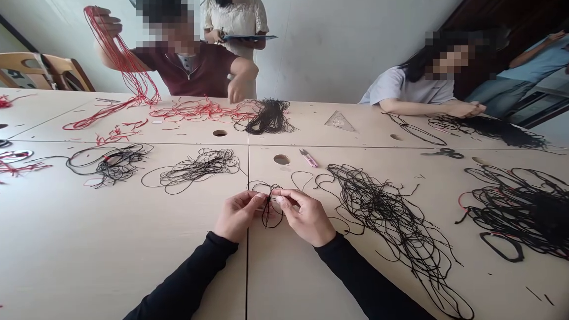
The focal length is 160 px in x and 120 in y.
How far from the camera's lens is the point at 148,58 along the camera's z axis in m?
0.672

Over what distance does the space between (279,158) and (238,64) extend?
69.0 cm

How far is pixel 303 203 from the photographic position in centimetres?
27.8

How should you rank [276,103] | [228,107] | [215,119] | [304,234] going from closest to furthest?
[304,234] → [215,119] → [228,107] → [276,103]

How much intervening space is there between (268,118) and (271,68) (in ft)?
4.251

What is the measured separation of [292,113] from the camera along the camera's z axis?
74.2 cm

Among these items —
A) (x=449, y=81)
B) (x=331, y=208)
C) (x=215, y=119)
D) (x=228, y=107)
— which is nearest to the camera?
(x=331, y=208)

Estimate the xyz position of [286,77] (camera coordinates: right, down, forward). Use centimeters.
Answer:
(1.1, -114.4, 160.4)

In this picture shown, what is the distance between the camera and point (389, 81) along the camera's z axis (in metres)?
0.922

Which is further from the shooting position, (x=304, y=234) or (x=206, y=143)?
(x=206, y=143)

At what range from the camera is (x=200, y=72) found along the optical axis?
0.721 metres

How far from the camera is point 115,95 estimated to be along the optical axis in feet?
2.051

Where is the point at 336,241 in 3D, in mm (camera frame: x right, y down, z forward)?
(77, 165, 259)

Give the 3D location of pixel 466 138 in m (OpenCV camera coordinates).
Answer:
(0.770, -0.123, 0.780)

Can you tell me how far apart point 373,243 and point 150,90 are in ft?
3.320

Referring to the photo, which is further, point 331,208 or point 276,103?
point 276,103

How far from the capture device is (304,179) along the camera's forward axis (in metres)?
0.429

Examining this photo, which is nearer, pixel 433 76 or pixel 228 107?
pixel 228 107

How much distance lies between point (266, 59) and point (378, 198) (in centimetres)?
179.3

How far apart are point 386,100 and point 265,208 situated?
100.3cm

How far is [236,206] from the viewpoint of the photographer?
0.273 m

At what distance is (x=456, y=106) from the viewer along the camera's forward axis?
3.028ft

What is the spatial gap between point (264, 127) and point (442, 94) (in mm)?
1186
